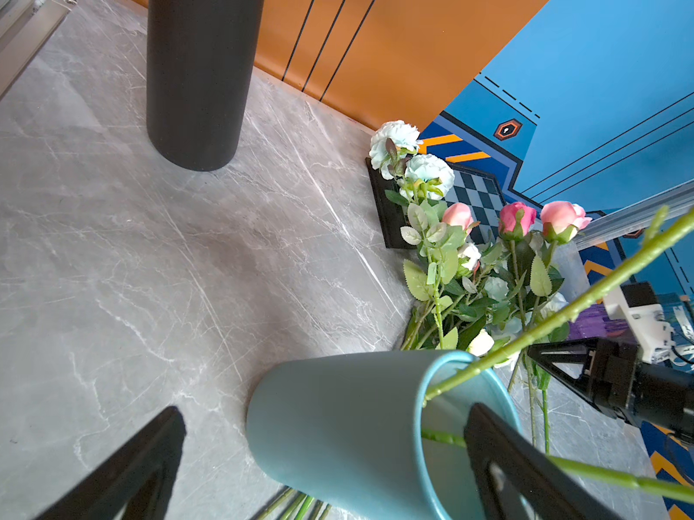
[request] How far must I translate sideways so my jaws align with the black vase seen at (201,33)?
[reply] Close to 0.096 m to the left.
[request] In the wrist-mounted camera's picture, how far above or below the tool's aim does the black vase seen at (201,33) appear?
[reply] You need 0.129 m up.
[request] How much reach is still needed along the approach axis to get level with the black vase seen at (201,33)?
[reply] 0.209 m along the approach axis.
